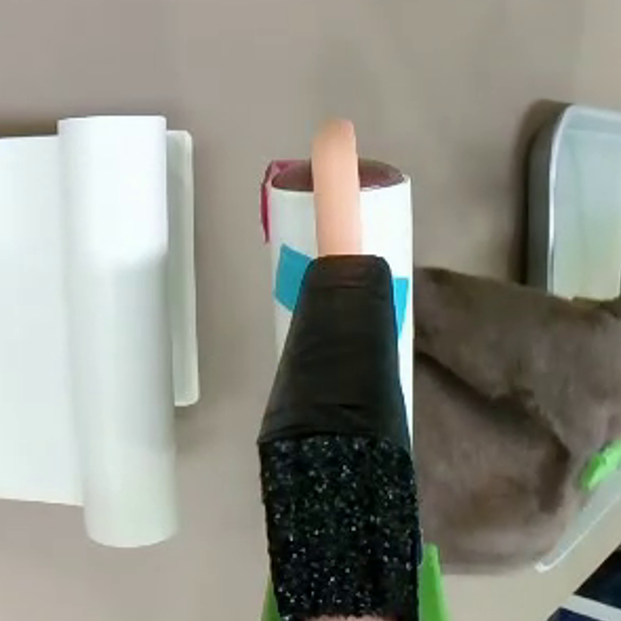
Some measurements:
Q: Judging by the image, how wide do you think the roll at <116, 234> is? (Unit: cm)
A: 2.5 cm
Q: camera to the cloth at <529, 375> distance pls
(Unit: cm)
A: The depth is 30.7 cm.
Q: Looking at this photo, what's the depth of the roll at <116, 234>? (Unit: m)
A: Somewhere near 0.168 m.
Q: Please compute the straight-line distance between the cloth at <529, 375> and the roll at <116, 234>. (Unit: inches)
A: ~7.8 in
